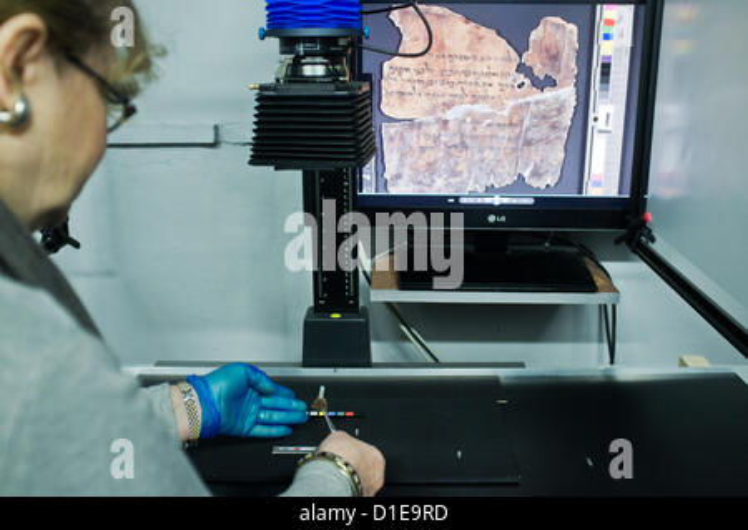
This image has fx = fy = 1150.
Would you mind estimating how wide the vertical stand column located at [334, 276] is? -> 0.07 meters
will need to grip the blue latex glove located at [245, 404], how wide is it -> 0.10 meters
Can u tell how long the monitor stand located at [511, 265] is -> 0.34 meters
Estimate the camera's range to the vertical stand column located at [334, 276]. -> 1.90 meters
Which is farther from the spot the photo was taken from, the blue latex glove located at [245, 404] or the eyeglasses located at [108, 95]? -> The blue latex glove
the depth at the monitor stand located at [511, 265]? -> 2.08 meters
